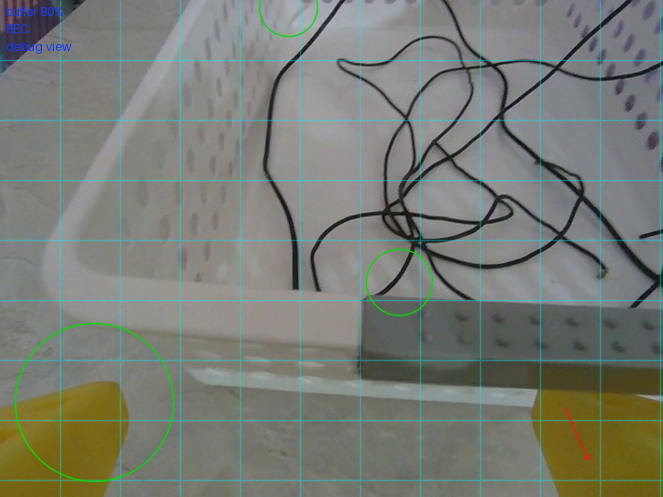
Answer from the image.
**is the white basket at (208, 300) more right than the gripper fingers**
No.

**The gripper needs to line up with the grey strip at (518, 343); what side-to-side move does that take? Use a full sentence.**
Measured sideways from the fingers, the position of the grey strip at (518, 343) is 3.2 centimeters to the right.

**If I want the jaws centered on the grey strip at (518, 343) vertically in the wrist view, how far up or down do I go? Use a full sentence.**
In the wrist camera image, the vertical offset of the grey strip at (518, 343) from the gripper's pointing line is 2.8 centimeters up.

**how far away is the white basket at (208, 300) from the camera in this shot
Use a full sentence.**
From the lens, the white basket at (208, 300) is about 7.4 centimeters away.

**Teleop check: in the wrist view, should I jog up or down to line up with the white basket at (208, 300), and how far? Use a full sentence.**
The vertical component of the white basket at (208, 300)'s offset from the gripper axis, in the wrist image, is 3.2 centimeters up.

